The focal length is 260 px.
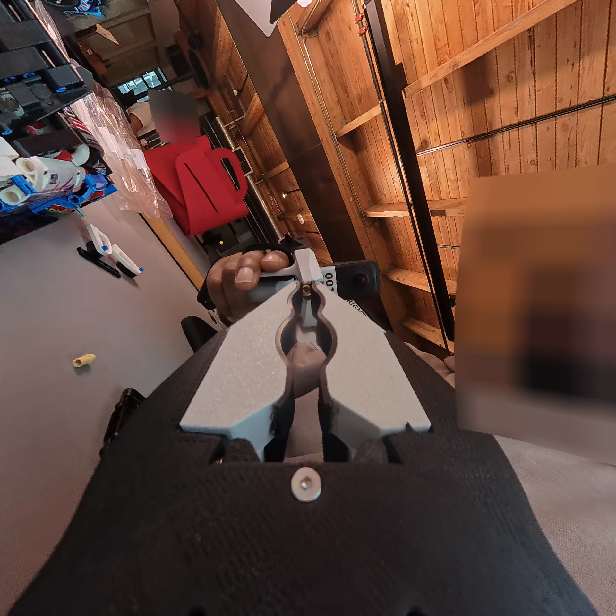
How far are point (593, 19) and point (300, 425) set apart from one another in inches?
112.46

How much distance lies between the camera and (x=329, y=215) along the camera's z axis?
4244mm

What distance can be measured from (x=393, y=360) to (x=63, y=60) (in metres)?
0.207

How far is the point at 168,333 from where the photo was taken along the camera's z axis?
0.990 feet

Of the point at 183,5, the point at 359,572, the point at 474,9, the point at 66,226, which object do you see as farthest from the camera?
the point at 183,5

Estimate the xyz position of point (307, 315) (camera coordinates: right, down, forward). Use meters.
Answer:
(0.000, 0.006, 0.193)

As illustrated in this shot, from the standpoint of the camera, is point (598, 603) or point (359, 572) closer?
point (359, 572)

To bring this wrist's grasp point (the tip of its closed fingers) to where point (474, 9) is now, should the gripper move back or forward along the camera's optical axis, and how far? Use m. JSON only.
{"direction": "forward", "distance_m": 1.843}

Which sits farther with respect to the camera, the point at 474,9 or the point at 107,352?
the point at 474,9

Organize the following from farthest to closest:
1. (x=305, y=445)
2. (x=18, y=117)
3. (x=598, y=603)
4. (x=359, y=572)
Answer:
(x=305, y=445) > (x=598, y=603) > (x=18, y=117) > (x=359, y=572)

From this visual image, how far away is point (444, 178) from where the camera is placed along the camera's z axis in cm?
308.5

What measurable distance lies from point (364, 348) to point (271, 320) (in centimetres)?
3.7

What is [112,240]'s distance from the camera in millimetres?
319

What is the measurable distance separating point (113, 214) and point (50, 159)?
0.935 feet

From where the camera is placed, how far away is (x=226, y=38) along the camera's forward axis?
4.781m

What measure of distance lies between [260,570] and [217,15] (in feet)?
22.180

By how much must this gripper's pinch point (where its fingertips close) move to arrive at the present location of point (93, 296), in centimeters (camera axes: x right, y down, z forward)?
(-16.9, 0.5, 5.1)

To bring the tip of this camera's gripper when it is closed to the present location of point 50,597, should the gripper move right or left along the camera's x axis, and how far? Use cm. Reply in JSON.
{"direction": "left", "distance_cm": 4.0}

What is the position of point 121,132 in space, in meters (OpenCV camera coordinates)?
(-0.384, -0.361, 0.533)

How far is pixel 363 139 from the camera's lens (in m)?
3.814

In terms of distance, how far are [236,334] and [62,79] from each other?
0.518ft

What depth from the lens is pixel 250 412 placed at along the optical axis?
2.65 inches

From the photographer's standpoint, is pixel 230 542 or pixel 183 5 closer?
pixel 230 542

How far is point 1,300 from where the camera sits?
12.5 centimetres

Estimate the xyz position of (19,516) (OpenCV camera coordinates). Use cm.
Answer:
(-9.3, 6.7, 8.3)

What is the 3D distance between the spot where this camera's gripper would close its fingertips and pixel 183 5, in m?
7.804

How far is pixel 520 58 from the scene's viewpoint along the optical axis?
1933mm
